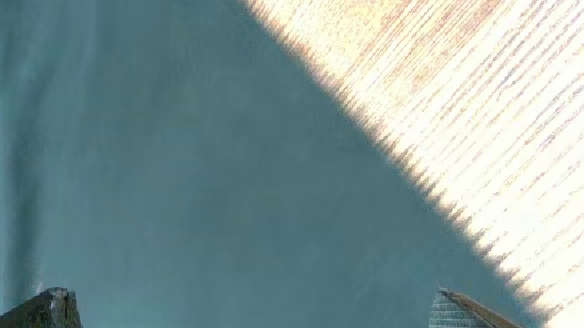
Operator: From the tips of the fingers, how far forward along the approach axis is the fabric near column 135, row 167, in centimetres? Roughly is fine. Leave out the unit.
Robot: 19
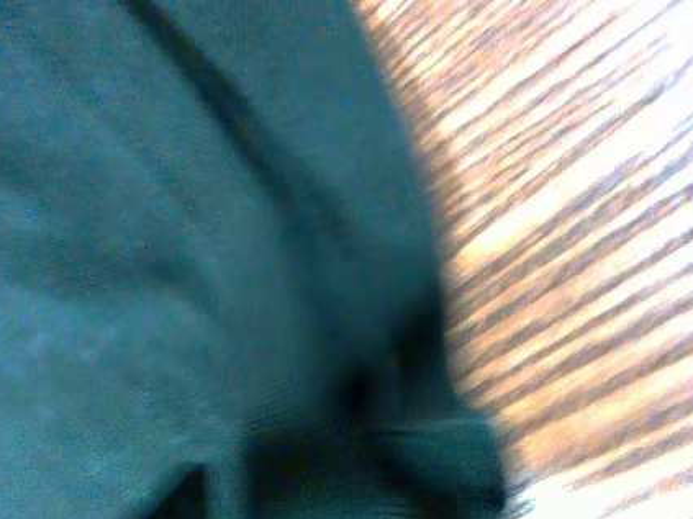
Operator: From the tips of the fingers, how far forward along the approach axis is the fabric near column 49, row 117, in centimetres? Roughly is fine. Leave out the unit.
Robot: 3
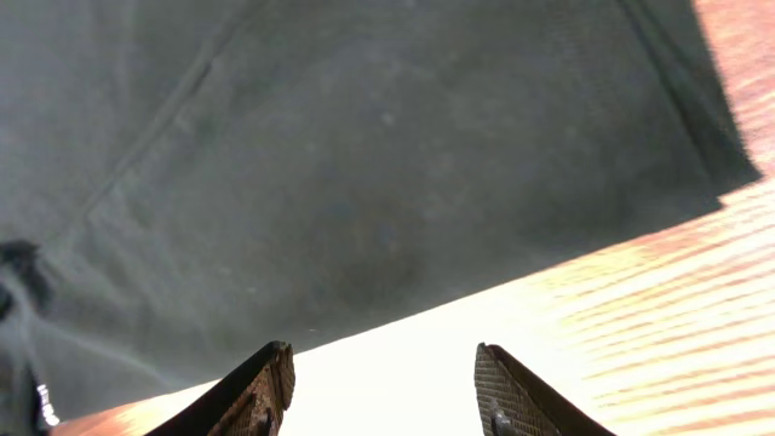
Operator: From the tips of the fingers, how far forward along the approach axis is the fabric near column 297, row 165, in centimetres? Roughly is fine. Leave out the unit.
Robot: 10
